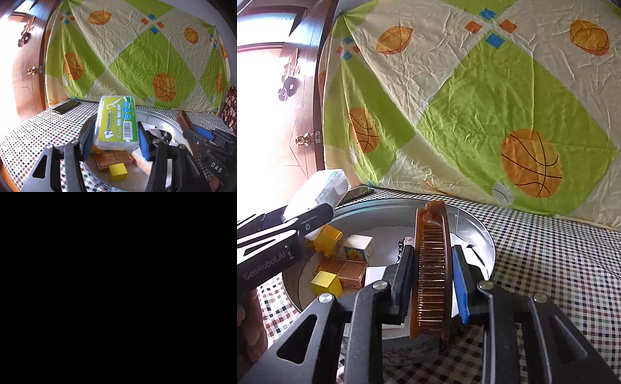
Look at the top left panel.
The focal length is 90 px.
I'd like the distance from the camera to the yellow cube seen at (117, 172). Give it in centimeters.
about 11.7 cm
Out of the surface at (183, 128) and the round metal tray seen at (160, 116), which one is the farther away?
the round metal tray seen at (160, 116)
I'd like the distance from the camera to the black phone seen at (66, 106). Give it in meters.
about 0.408 m
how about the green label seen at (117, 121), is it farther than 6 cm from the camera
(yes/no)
yes
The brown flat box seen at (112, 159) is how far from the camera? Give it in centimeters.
about 15.4 cm
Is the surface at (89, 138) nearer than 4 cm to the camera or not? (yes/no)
no
